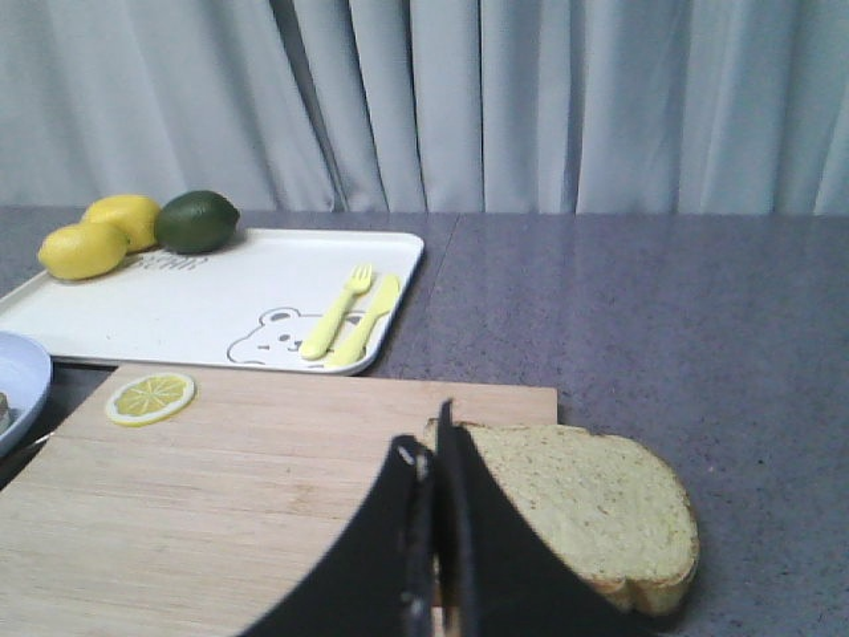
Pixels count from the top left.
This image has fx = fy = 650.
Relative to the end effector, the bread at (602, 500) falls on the right.
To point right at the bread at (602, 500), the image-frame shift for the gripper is down.
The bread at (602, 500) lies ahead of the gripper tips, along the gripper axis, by 7.2 inches.
